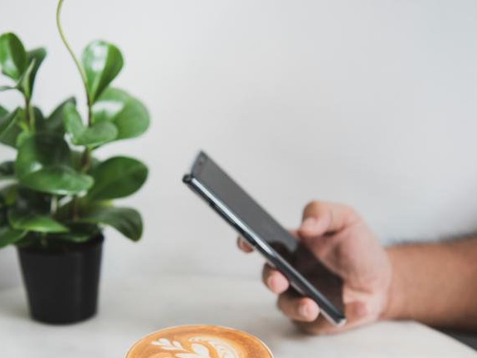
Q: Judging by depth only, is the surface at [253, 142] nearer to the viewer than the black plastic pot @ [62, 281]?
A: no
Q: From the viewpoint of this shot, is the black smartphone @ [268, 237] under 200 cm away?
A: yes
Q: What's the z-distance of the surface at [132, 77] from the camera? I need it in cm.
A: The surface at [132, 77] sits about 82.0 cm away.
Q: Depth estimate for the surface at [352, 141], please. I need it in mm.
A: It's about 843 mm away.
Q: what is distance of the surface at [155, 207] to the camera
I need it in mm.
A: About 871 mm.
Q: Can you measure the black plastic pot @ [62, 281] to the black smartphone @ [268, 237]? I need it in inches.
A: Approximately 7.0 in.
